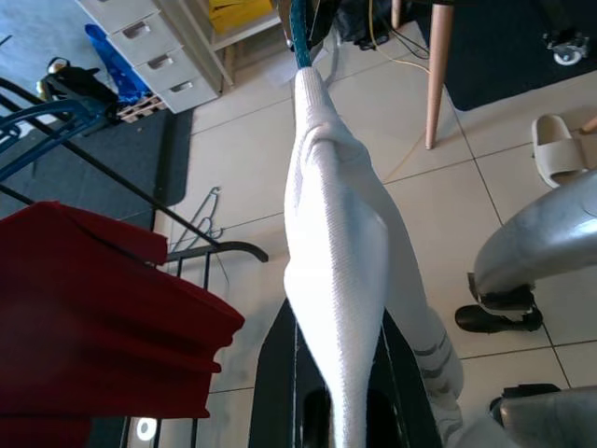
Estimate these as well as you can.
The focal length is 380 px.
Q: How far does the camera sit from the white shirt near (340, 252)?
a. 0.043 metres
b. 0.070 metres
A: b.
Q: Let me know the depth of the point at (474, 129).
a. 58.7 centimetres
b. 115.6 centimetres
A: b.
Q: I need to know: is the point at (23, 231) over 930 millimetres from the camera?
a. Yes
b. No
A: b.
